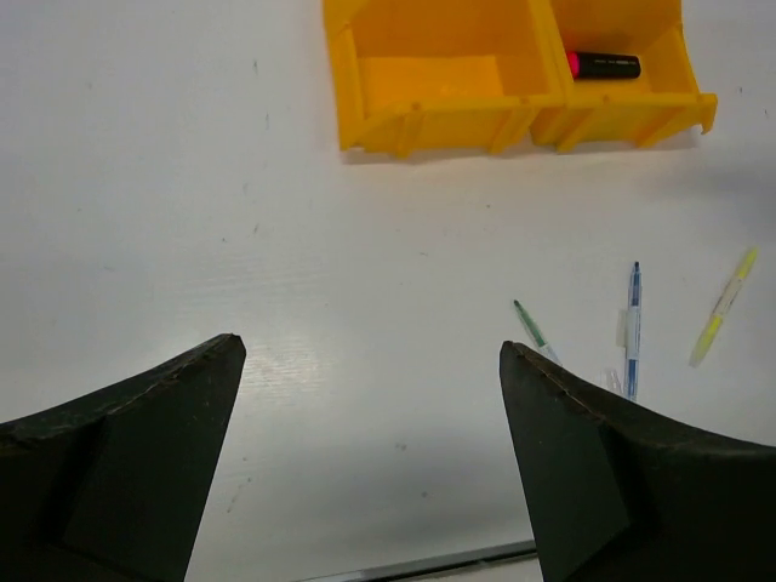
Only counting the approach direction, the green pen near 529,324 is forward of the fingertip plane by 0.16m.
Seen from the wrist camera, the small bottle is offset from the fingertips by 0.20m to the right.
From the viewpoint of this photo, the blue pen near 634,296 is 0.43m away.
